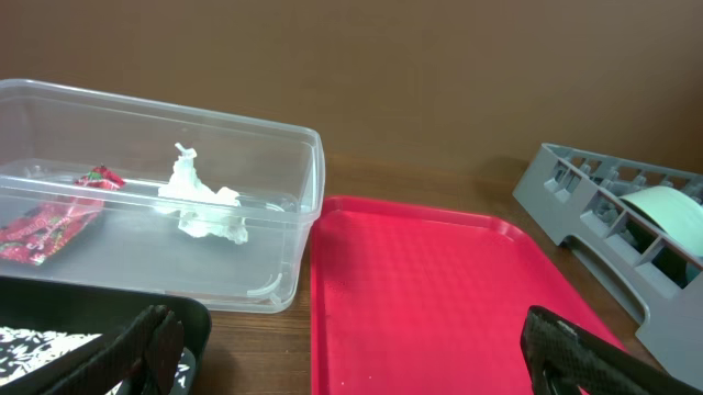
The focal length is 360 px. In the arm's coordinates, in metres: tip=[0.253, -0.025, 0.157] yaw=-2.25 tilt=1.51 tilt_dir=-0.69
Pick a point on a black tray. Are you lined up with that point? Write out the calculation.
Black tray: at (42, 305)
Where the gripper would land if lowered vertically: below the image
Gap right in the image ≈ -0.183 m
Gap up in the image ≈ 0.104 m
Image right, in the arm's axes = (cos(yaw), sin(yaw)) = (cos(-2.25), sin(-2.25)) = (-0.628, -0.778)
Image up, in the arm's axes = (-sin(yaw), cos(yaw)) = (0.778, -0.628)
Move = gap right × image right + gap up × image up = -0.183 × (-0.628, -0.778) + 0.104 × (0.778, -0.628) = (0.196, 0.077) m
Target = tip + move = (0.253, -0.025) + (0.196, 0.077) = (0.449, 0.052) m
Length of the move = √(0.196² + 0.077²) = 0.211 m
Lined up (within 0.02 m)? 0.211 ≥ 0.02, so no
